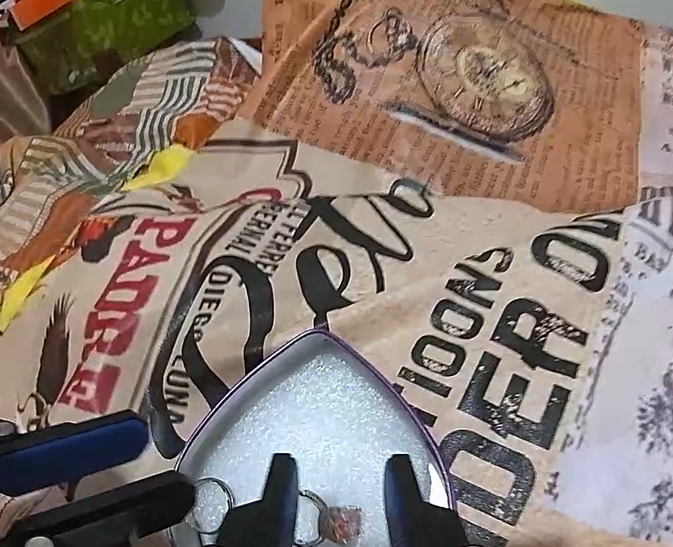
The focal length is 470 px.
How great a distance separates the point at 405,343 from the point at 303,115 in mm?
263

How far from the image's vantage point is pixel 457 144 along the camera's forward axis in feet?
1.187

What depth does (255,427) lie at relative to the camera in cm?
16.7

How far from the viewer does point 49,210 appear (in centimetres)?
62.5

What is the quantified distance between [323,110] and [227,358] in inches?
10.14

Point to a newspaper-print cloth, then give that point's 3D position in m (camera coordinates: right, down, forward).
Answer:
[614, 347], at (0.122, 0.028, 0.177)

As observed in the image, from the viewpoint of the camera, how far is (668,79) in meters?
0.406

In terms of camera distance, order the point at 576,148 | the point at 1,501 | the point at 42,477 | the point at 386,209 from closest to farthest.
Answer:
1. the point at 42,477
2. the point at 1,501
3. the point at 386,209
4. the point at 576,148

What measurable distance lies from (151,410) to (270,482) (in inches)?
4.94

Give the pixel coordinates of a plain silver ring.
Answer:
(213,498)

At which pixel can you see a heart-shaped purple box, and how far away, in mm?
(319, 408), 165 mm

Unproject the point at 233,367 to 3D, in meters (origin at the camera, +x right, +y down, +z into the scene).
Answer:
(-0.046, 0.041, 0.201)

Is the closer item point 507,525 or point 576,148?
point 507,525

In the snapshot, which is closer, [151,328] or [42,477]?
[42,477]

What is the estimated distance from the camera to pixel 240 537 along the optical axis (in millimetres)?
79

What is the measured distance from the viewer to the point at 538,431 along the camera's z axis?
163mm

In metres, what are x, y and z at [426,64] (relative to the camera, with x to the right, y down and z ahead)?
(0.078, -0.186, 0.378)

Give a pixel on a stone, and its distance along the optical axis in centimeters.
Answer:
(330, 525), 13.8 centimeters

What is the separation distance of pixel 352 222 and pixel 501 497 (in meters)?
0.174

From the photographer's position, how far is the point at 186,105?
784 millimetres

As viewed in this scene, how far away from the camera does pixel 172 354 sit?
0.210m
